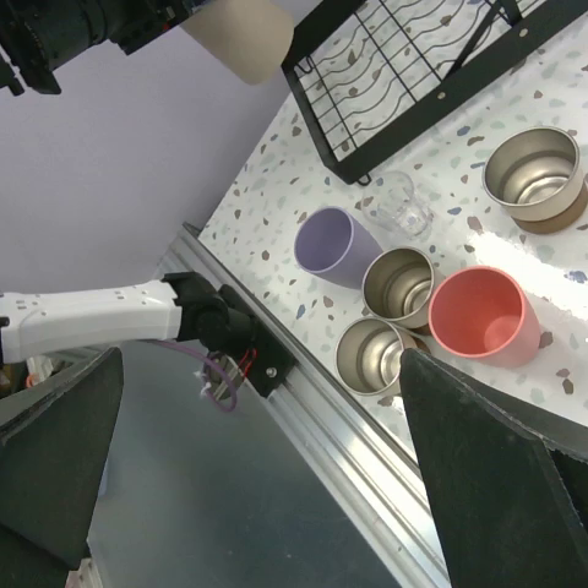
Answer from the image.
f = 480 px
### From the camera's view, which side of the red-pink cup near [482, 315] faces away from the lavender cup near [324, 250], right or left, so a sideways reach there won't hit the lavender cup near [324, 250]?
Right

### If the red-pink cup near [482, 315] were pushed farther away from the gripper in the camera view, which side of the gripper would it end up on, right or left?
Right

